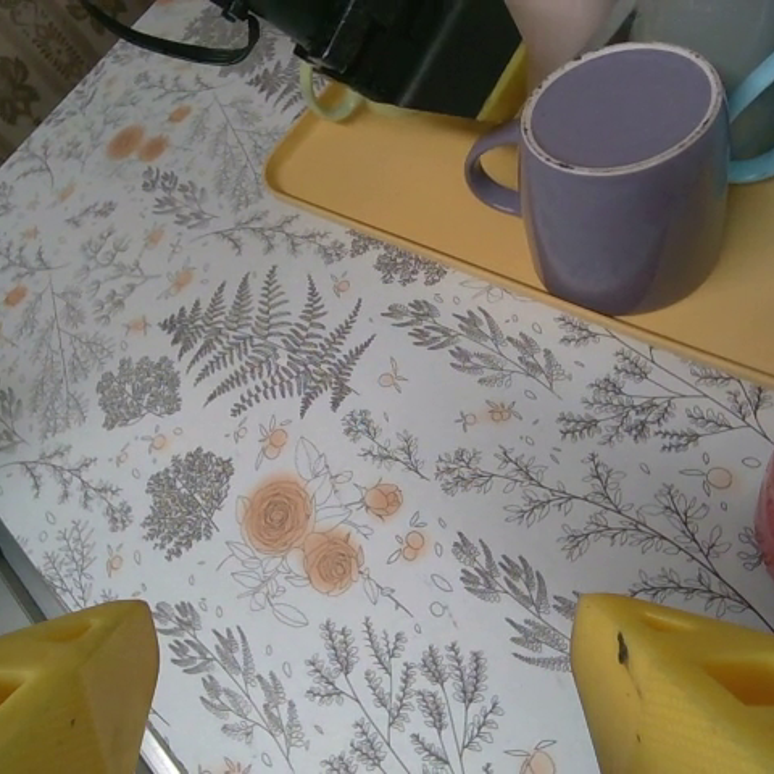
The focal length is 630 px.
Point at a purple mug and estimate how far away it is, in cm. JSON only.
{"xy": [621, 133], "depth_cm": 24.4}
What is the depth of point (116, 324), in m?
0.438
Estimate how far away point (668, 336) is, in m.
0.287
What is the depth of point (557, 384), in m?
0.299
